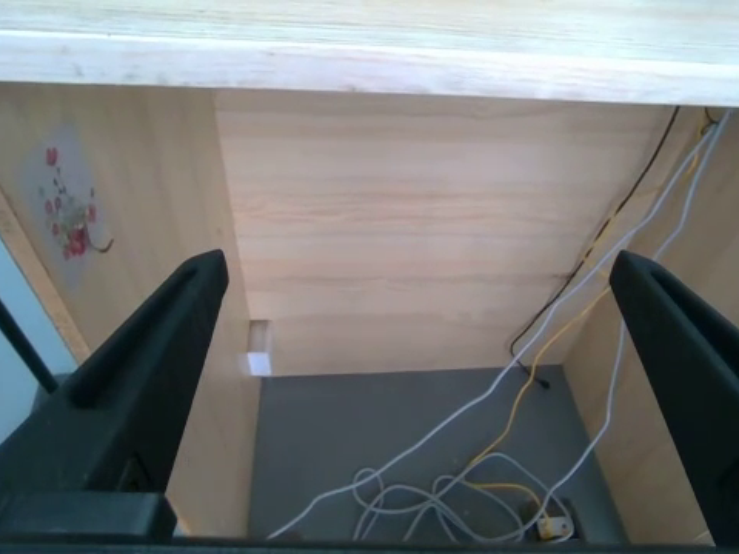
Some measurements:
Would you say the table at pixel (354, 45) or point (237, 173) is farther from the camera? Point (237, 173).
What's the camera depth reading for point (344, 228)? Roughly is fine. 84 cm.
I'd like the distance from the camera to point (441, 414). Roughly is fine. 109 cm.
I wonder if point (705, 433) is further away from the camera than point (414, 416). No.
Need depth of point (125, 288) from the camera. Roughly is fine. 39 cm.
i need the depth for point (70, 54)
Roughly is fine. 20 cm.
